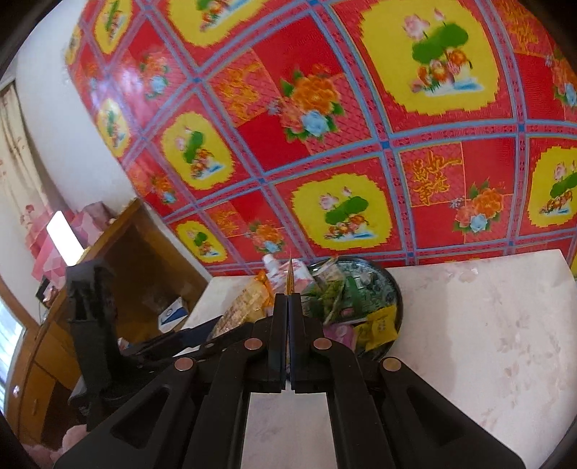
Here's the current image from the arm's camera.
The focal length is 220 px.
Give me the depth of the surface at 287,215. roughly 288 mm
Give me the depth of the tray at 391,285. roughly 226 mm
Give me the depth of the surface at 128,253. roughly 540 mm
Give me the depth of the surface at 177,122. roughly 228 mm
